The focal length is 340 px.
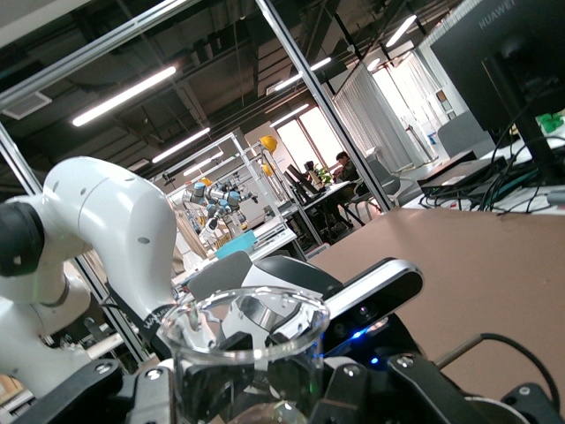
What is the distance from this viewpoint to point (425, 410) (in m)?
0.087

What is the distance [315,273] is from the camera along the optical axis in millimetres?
328

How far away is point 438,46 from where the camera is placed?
3.293ft

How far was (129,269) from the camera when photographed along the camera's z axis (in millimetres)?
389

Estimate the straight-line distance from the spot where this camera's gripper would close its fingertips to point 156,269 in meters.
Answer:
0.276

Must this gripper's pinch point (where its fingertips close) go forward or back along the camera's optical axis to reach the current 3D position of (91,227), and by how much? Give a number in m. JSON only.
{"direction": "forward", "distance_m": 0.247}

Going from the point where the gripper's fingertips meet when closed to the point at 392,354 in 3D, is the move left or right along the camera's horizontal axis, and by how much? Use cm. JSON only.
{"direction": "right", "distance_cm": 8.0}

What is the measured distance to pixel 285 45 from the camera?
1.369 m

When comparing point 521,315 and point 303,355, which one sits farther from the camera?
point 521,315

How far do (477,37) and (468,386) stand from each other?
84.0cm

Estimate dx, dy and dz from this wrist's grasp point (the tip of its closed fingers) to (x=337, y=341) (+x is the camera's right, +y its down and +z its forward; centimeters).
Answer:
(4.5, 2.2, 5.5)

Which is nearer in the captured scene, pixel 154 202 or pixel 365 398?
pixel 365 398

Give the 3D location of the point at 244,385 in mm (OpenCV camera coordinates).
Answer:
(-11, 50, 99)

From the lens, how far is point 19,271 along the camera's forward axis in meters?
0.459

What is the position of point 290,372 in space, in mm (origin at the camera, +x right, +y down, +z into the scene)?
(2, 48, 102)

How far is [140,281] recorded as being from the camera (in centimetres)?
38.9

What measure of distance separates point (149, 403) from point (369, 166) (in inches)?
54.67

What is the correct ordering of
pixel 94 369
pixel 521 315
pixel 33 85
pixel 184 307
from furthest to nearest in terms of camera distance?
pixel 33 85
pixel 521 315
pixel 184 307
pixel 94 369

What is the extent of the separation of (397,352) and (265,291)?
126 mm

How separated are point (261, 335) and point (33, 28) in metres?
2.996

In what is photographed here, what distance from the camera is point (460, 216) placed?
0.900 metres

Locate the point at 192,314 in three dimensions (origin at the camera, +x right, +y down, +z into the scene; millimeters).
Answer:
(-35, 38, 130)

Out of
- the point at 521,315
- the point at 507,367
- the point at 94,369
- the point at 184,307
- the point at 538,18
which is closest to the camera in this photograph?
the point at 94,369

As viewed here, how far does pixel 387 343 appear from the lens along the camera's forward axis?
8.73 inches

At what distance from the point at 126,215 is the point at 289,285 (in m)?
0.213

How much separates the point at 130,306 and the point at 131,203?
119 mm

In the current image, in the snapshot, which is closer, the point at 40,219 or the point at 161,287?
the point at 161,287
